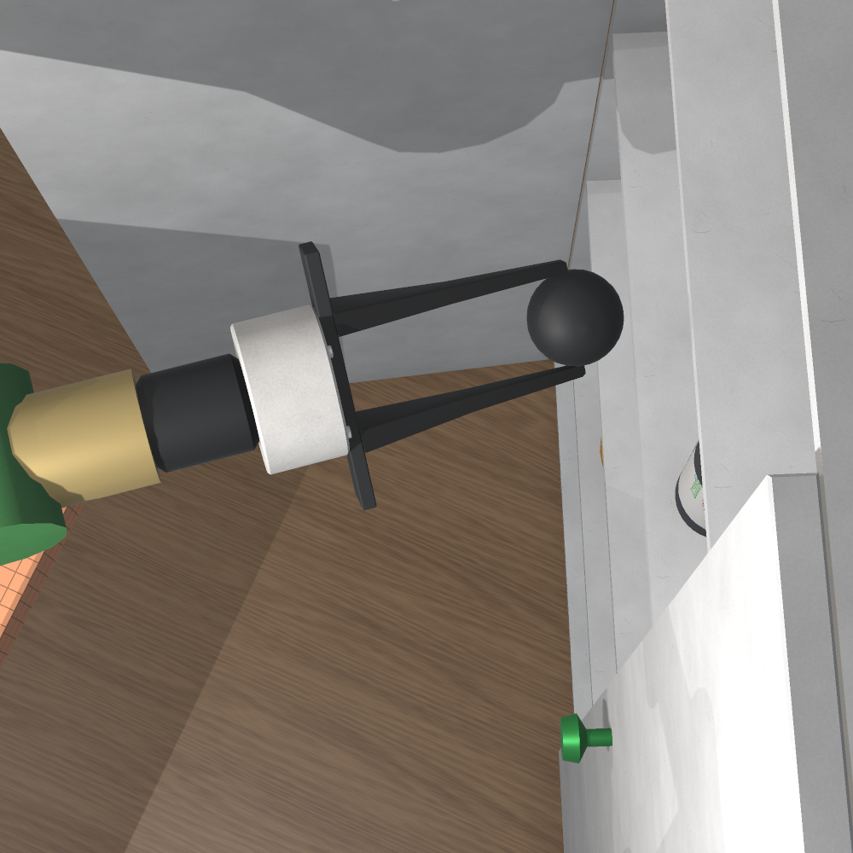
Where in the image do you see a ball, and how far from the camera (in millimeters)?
(575, 317), 690 millimeters

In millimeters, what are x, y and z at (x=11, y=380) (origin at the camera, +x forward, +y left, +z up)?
(673, 161, 18)

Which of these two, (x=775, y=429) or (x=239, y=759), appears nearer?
(x=775, y=429)

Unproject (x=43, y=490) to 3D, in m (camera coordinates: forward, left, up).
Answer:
(0.664, 0.147, -0.025)

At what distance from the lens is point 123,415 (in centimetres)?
66.6

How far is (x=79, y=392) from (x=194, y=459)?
0.052m

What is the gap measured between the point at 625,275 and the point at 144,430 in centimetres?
54.9

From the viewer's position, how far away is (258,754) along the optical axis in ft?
4.910

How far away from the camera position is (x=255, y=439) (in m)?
0.684

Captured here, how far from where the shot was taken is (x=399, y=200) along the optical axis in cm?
117.1

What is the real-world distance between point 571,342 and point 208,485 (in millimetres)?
905

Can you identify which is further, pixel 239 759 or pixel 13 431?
pixel 239 759

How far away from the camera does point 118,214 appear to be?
1136 mm

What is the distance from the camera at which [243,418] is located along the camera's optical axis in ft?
2.213

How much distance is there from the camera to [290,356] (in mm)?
669

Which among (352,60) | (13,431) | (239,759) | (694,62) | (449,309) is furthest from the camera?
(239,759)

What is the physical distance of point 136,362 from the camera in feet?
5.211

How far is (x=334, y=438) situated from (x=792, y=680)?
270 millimetres
